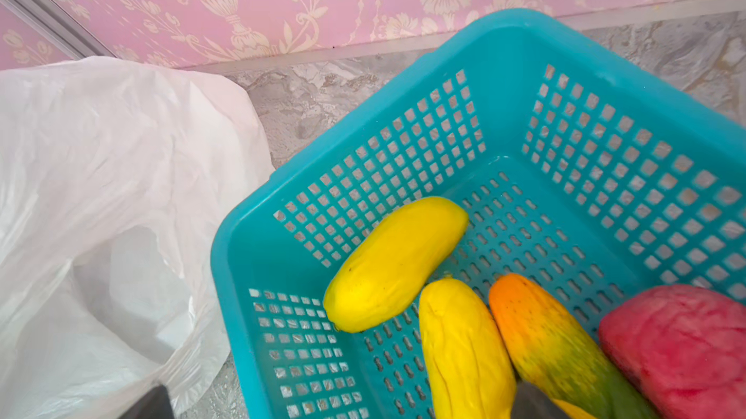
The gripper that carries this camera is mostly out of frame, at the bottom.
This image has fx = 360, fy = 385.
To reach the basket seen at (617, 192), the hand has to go right.
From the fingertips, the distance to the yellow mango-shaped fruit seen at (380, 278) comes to 17 centimeters.
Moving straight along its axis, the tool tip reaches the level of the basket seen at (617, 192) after 13 centimeters.
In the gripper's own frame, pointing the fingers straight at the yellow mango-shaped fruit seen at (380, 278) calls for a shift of 3 centimeters right and 8 centimeters down.
